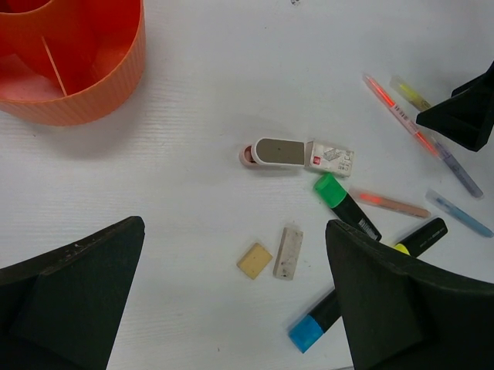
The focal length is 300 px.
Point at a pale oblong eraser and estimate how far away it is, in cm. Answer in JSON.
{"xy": [290, 244], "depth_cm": 32.5}
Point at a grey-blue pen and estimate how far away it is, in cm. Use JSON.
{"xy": [433, 196], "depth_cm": 39.2}
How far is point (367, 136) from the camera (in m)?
0.369
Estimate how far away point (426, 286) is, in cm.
6.7
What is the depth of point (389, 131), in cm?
37.8
